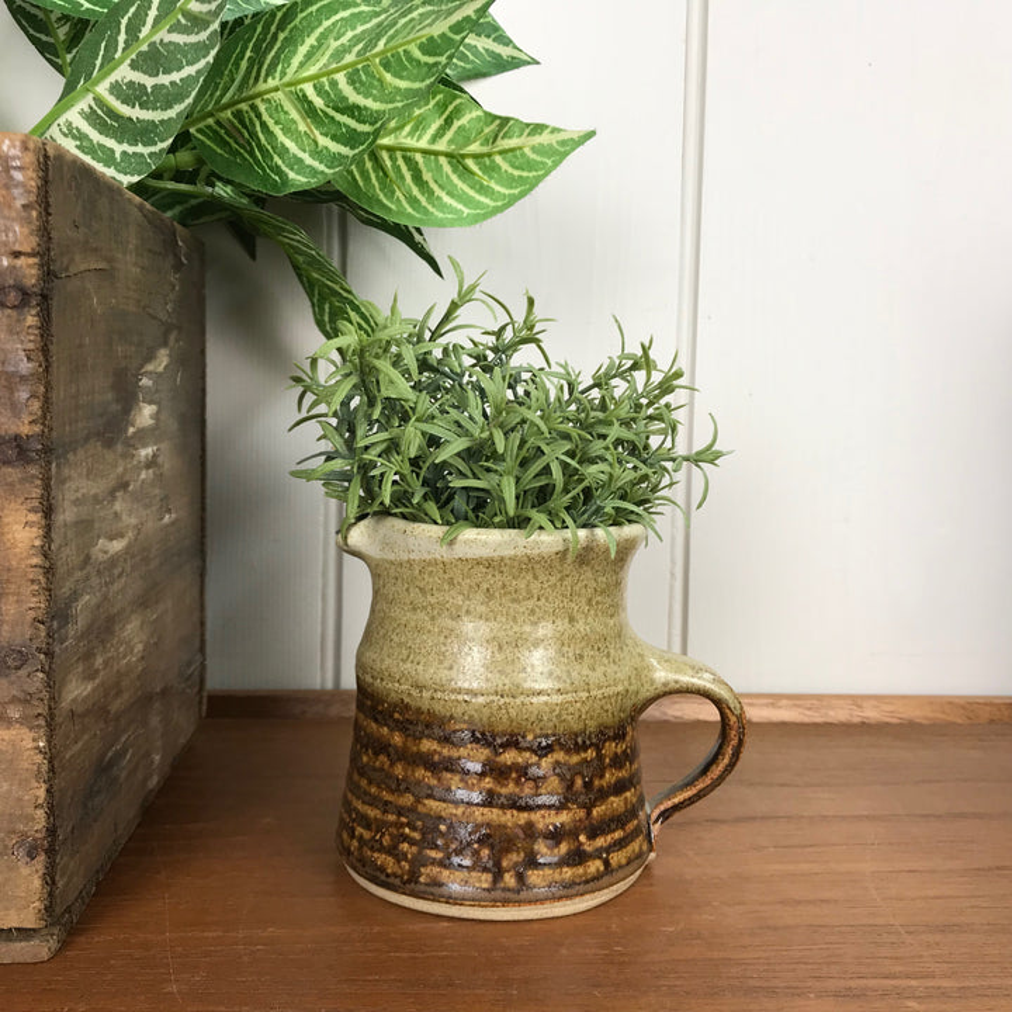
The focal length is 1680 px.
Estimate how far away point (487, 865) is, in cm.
49.7
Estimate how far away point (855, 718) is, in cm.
71.5
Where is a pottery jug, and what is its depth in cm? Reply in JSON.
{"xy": [509, 723], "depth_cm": 49.7}
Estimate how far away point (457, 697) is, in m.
0.50
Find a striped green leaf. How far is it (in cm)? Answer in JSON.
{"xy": [456, 162], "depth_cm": 59.7}
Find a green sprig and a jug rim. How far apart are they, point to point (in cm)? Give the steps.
Green sprig: pixel (491, 422), depth: about 49.2 cm
Jug rim: pixel (472, 539), depth: about 49.3 cm
Gap across the image: about 3.5 cm
Depth gap = 49.3 - 49.2 = 0.1 cm
Total distance = sqrt(gap across the image^2 + depth gap^2) = sqrt(3.5^2 + 0.1^2) = 3.5 cm
